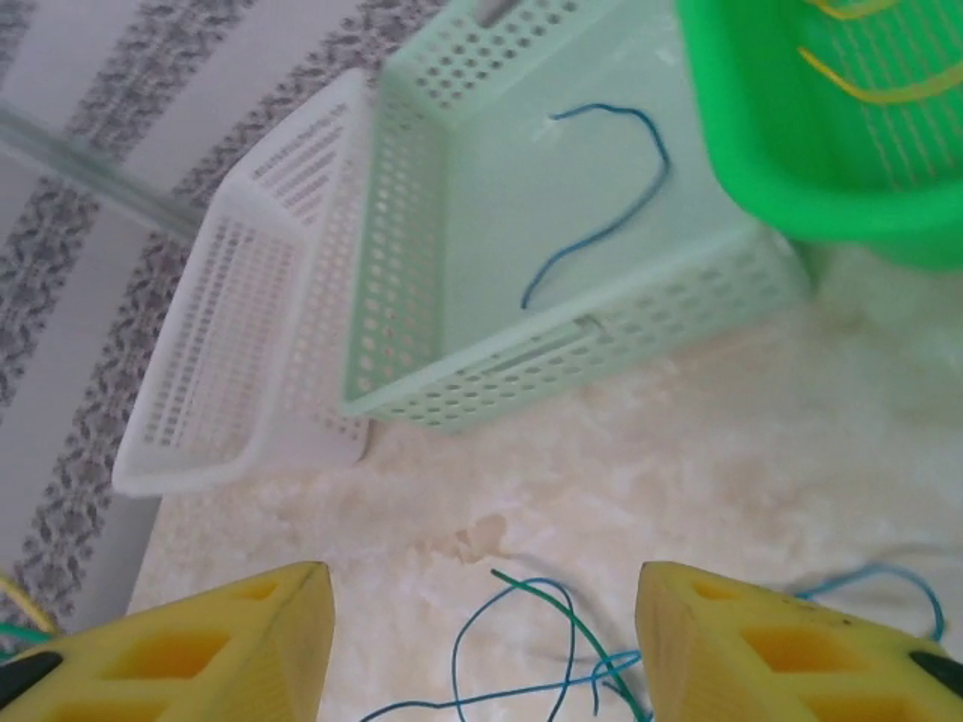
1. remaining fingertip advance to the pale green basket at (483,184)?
around 42.4 cm
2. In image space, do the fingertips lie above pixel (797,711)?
yes
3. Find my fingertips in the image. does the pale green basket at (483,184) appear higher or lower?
higher
